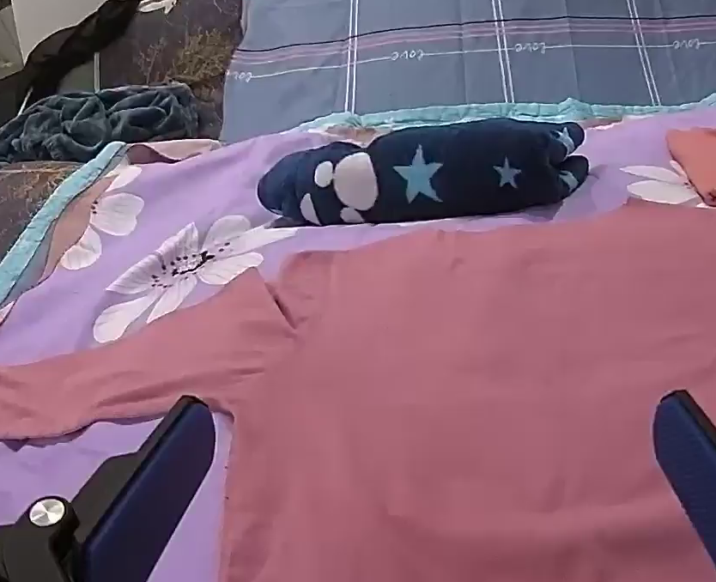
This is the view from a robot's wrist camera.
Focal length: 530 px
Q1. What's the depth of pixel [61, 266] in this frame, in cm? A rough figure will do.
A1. Estimated at 63 centimeters.

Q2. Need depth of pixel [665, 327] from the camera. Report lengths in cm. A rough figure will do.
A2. It's about 31 centimeters away.

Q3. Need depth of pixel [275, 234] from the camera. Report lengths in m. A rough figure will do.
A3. Its depth is about 0.58 meters.

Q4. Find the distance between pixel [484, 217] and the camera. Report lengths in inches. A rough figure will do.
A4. Looks like 19 inches.

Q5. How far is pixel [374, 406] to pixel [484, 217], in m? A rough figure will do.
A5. Estimated: 0.25 meters.

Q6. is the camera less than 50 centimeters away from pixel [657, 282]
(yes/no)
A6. Yes

